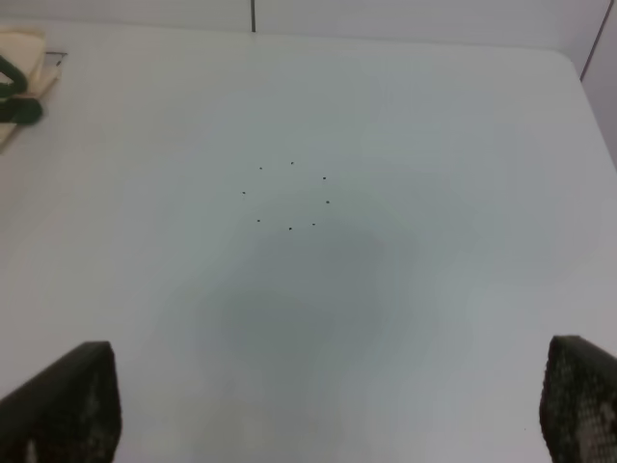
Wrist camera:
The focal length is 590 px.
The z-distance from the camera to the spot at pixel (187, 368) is 40.6 cm.
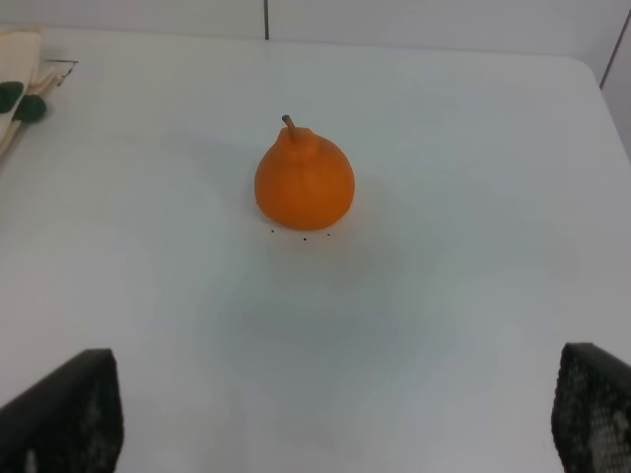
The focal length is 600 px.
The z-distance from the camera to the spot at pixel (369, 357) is 42.4 cm.
